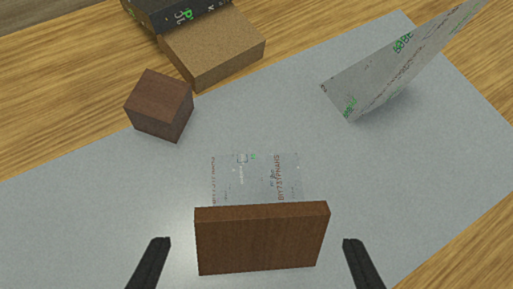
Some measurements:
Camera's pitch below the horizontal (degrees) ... 65
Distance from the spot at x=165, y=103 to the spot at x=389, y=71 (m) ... 0.205
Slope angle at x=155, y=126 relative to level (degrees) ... 90
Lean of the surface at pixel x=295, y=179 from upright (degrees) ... 90
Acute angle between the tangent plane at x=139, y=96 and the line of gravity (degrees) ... 90
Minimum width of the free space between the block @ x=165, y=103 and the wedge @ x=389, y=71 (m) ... 0.151
